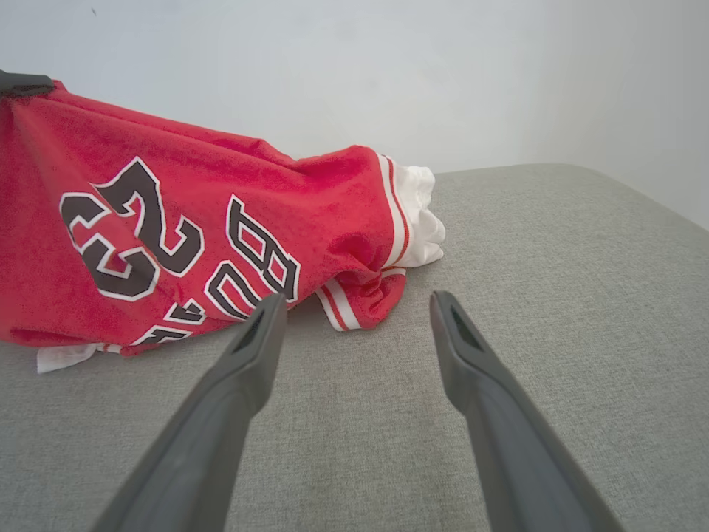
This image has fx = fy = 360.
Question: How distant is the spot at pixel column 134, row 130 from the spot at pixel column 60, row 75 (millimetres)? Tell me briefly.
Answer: Close to 530 millimeters.

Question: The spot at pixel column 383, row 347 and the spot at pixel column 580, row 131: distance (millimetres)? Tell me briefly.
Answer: The distance is about 604 millimeters.

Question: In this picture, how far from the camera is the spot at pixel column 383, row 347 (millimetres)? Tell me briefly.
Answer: The camera is 222 millimeters from the spot at pixel column 383, row 347.

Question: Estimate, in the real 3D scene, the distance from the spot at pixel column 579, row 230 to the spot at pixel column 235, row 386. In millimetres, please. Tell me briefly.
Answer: 331 millimeters

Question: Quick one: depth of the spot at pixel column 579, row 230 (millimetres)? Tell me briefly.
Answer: Around 313 millimeters.

